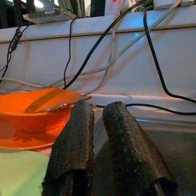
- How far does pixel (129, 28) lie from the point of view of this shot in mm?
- 377 mm
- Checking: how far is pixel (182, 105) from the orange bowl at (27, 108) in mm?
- 360 mm
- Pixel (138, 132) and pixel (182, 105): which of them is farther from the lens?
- pixel (182, 105)
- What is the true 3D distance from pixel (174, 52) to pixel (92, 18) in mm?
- 208 mm
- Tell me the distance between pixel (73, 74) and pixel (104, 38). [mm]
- 123 mm
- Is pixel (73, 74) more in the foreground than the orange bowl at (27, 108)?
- nope
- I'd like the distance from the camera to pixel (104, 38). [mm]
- 401 mm
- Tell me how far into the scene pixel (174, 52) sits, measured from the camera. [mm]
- 370 mm
